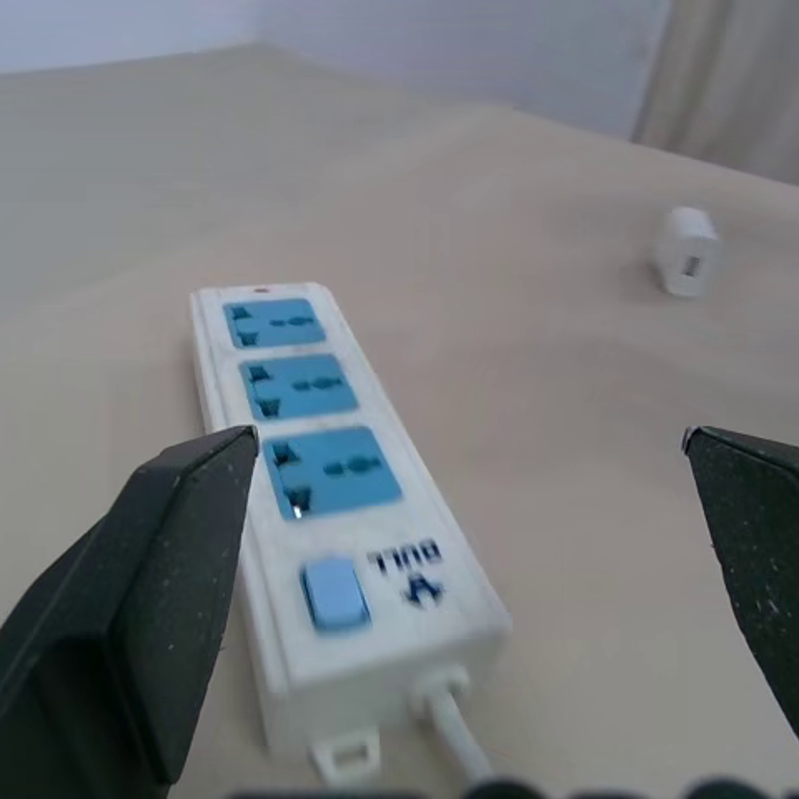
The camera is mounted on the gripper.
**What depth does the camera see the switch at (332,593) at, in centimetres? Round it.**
15 centimetres

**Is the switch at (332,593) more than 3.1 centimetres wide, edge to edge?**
No

